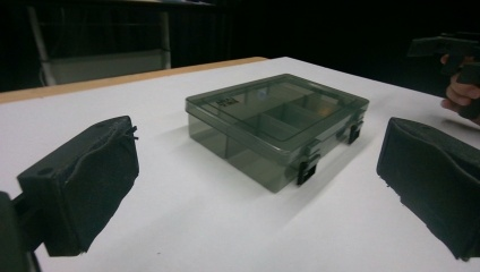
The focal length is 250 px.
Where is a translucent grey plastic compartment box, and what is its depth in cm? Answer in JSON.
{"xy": [271, 121], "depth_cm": 24.9}
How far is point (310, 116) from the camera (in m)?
0.28
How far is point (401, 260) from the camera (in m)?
0.17
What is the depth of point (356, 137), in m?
0.31
